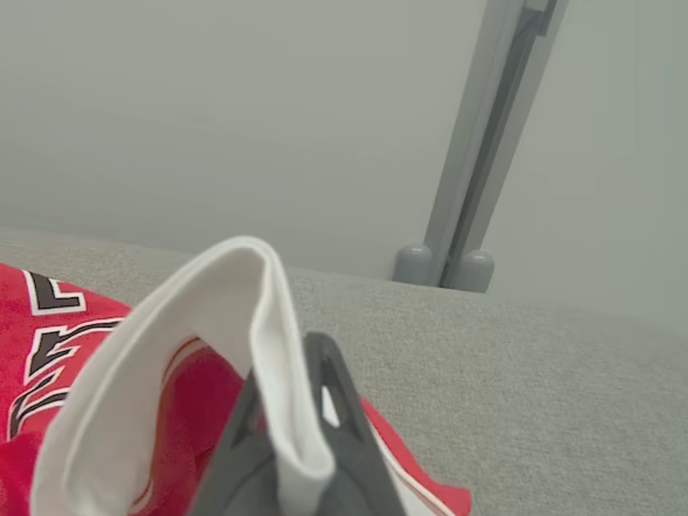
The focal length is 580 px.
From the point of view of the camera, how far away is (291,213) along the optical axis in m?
0.63

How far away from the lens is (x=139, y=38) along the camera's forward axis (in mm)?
524

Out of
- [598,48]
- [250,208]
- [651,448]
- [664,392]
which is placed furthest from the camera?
[250,208]

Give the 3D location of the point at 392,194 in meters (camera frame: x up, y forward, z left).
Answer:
(0.067, 0.617, -0.050)

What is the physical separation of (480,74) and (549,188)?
14.5cm

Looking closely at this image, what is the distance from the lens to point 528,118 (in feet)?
1.89

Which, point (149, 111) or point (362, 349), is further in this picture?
point (149, 111)

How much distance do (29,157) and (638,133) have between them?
61.7 centimetres

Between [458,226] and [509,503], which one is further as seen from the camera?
[458,226]

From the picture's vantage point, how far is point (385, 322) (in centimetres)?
33.4

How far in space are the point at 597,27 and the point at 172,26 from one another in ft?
1.25

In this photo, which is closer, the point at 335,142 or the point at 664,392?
the point at 664,392

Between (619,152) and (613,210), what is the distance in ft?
0.21

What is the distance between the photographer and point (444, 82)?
1.826 feet

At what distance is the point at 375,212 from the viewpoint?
629 millimetres

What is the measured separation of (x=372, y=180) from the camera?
60.9 cm

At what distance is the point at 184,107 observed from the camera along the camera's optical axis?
1.841 ft

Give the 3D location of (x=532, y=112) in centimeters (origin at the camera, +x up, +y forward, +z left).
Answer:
(14.0, 57.4, -18.0)

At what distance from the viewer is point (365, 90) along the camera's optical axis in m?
0.56

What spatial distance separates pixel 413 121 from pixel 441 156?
0.159 feet

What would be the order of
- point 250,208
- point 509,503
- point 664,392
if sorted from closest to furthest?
1. point 509,503
2. point 664,392
3. point 250,208

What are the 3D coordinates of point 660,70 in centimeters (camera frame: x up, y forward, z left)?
(17.0, 55.0, -28.6)

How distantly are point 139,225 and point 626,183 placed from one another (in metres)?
0.52
